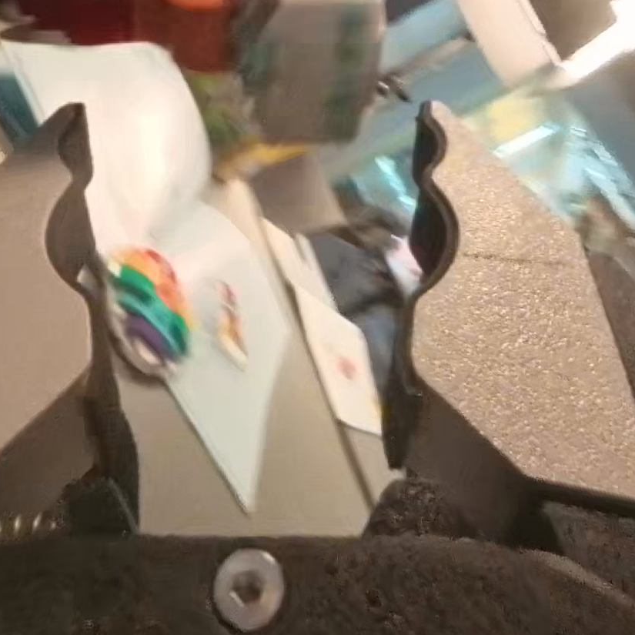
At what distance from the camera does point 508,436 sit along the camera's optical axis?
0.073 meters

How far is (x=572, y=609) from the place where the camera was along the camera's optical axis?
0.059 meters

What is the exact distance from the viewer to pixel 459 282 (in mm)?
89

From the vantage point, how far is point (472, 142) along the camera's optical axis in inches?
4.48

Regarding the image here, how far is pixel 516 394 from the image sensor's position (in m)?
0.077

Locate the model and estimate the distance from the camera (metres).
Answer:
(308, 36), 0.099 metres

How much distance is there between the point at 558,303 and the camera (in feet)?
0.286

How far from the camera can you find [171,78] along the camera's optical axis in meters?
0.377

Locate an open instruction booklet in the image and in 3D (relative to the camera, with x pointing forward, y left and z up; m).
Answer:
[219, 340], at (0.364, 0.057, -0.008)

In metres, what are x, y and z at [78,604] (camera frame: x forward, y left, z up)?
(0.055, 0.019, -0.022)

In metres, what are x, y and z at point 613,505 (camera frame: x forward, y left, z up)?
(0.070, -0.028, -0.016)

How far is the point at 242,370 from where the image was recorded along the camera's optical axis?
386 millimetres
